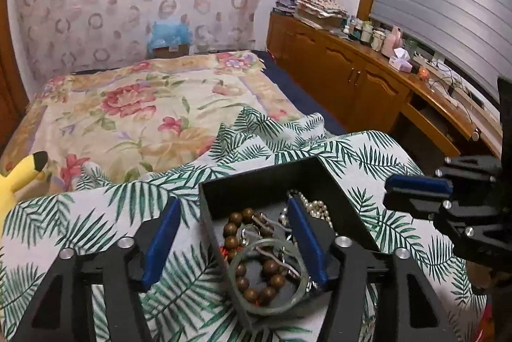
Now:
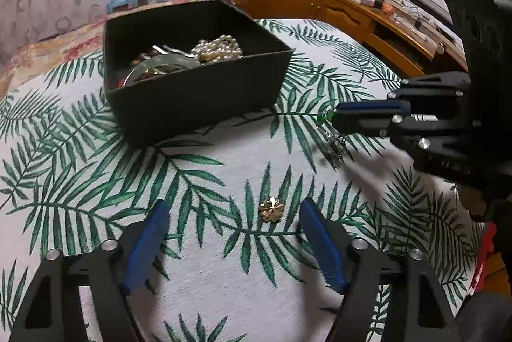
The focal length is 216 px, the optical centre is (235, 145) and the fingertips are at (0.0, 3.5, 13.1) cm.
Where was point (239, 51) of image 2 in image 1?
[331, 222]
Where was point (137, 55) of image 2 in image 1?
[230, 214]
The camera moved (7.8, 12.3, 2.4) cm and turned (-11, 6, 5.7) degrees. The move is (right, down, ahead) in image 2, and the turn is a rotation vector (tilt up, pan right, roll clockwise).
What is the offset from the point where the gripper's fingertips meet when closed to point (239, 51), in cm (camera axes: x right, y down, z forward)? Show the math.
Same point in image 1: (331, 222)
Lens distortion: too large to triangulate
Estimated depth: about 19.1 cm
Right of the camera: about 0.4 cm
Down from the camera: about -8.9 cm
From the fingertips = (right, down, depth) - fingertips = (0.4, -8.9, 19.1) - (0.0, 3.5, 13.1) = (0.4, -12.4, 6.0) cm
Between the fingers? no
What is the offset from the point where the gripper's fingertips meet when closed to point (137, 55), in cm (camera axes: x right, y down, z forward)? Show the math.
Same point in image 1: (230, 214)
Lens distortion: too large to triangulate
Estimated depth: about 19.7 cm
Right of the camera: about -10.3 cm
Down from the camera: about -9.5 cm
From the fingertips = (right, down, depth) - fingertips = (-10.3, -9.5, 19.7) - (0.0, 3.5, 13.1) = (-10.3, -13.0, 6.6) cm
Between the fingers? no
